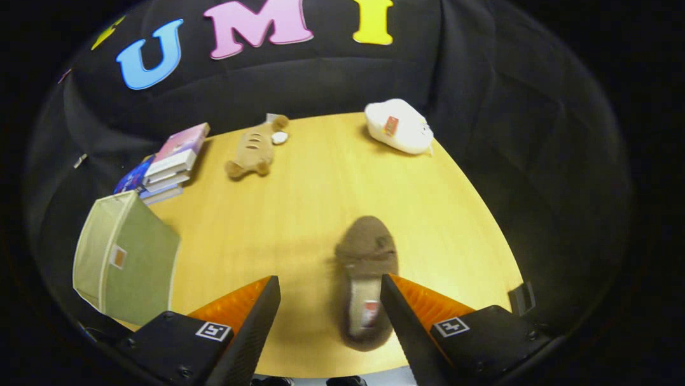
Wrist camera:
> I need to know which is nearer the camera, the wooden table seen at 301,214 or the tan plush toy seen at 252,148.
The wooden table
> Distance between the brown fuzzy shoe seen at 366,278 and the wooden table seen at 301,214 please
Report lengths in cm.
20.6 cm
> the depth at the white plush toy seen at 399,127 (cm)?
43.3 cm
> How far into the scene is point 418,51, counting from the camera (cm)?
62.7 cm
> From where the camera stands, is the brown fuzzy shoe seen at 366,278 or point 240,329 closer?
Point 240,329
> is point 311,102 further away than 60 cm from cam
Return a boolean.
True
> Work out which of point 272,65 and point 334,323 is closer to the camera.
Point 334,323
